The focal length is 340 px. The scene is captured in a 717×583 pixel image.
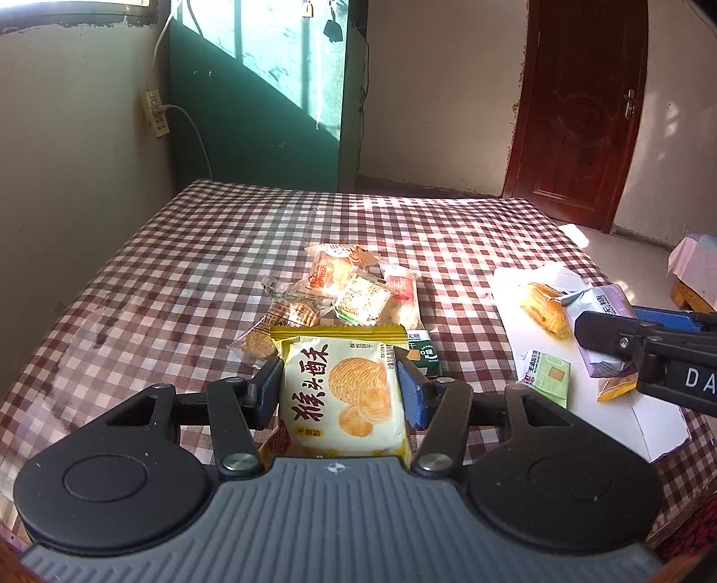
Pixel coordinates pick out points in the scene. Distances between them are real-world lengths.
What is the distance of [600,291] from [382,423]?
0.418 ft

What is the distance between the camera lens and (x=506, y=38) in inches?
47.04

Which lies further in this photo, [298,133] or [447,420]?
[298,133]

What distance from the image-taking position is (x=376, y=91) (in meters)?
1.467

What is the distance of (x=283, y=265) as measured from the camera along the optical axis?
453 millimetres

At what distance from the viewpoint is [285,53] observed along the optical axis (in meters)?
0.764

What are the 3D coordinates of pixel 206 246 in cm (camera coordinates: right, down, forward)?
(-20.5, -5.6, 48.3)

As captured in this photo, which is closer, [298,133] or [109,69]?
[109,69]

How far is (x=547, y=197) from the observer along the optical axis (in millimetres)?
1684

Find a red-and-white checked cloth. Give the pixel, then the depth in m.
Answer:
(202, 251), 0.467 m

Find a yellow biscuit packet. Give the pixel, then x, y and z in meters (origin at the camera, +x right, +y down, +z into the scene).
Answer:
(343, 394), at (0.002, 0.045, 0.128)

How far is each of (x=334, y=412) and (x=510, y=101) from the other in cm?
187.1

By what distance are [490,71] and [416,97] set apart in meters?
0.433

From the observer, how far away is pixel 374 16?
4.003 feet

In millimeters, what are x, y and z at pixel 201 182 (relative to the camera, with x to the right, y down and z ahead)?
(-334, -242, 730)

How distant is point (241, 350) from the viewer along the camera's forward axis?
0.303m

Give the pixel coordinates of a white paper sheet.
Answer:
(645, 416)

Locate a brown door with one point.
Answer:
(577, 112)

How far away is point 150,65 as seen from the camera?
73.2cm

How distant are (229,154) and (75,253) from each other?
0.569m

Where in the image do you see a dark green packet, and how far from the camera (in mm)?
[423, 354], 301 mm

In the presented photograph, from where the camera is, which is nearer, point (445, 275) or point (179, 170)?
point (445, 275)
